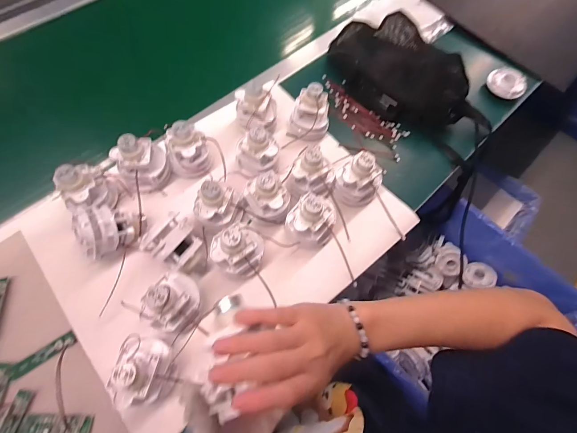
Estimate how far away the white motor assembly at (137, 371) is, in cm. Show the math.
Opposite edges: (134, 333), (134, 405)
True size: about 7.9 cm
Apparent size = 405 - 333 = 72 px
Focal length: about 310 px
Distance from the camera = focal length * true size / apparent size = 310 * 7.9 / 72 = 34.0 cm
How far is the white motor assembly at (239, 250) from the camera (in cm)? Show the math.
Opposite edges: (209, 250), (264, 250)
True size: about 7.3 cm
Apparent size = 264 - 209 = 55 px
Distance from the camera = focal length * true size / apparent size = 310 * 7.3 / 55 = 41.1 cm
